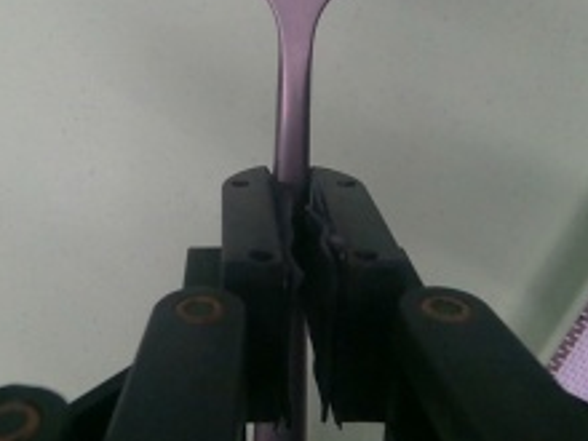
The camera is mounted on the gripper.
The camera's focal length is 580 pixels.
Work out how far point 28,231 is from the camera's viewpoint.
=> ~171 mm
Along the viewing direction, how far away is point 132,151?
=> ~165 mm
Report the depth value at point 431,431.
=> ~66 mm
